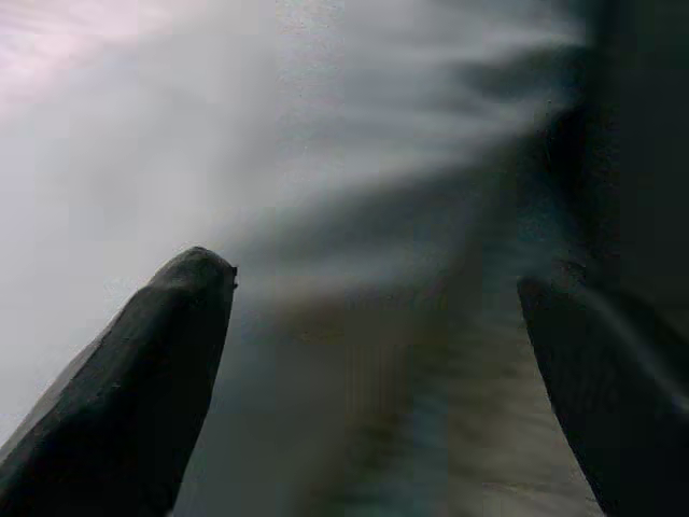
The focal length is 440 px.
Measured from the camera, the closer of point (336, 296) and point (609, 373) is point (609, 373).
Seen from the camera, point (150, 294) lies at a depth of 0.072 m.
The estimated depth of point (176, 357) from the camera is 0.068 m.
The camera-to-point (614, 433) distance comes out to 0.067 m.
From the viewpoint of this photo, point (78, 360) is 0.061 m away.
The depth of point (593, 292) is 0.075 m.
